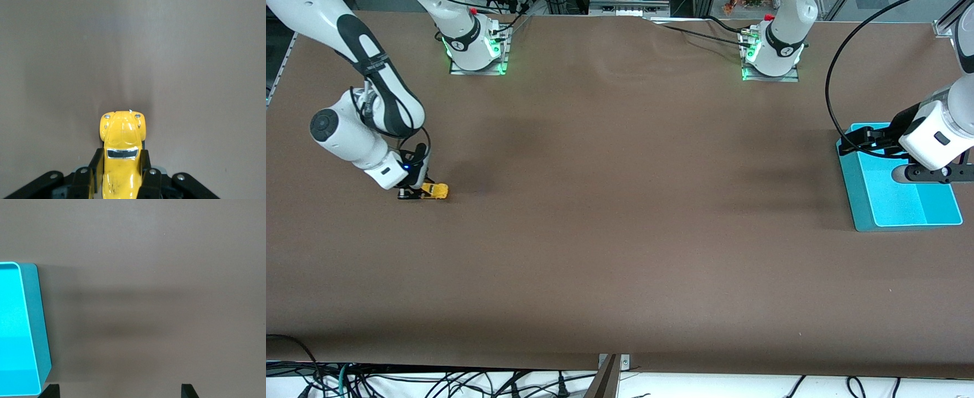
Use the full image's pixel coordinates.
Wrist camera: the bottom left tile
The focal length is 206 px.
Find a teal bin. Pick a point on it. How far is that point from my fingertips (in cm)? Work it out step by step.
Where the fingertips would meet: pixel (121, 387), depth ~ 16.4 cm
Teal bin: pixel (37, 329), depth ~ 49.4 cm
Forward = object depth - fingertip depth = 49.4 - 16.4 = 33.0 cm
Right of the fingertips ~ -22.3 cm
Down from the fingertips ~ -1.6 cm
Distance = sqrt(forward**2 + right**2 + down**2) = sqrt(33.0**2 + (-22.3)**2 + (-1.6)**2) = 39.9 cm
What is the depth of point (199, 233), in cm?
49.9
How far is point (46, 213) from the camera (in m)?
0.48
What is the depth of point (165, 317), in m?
0.56
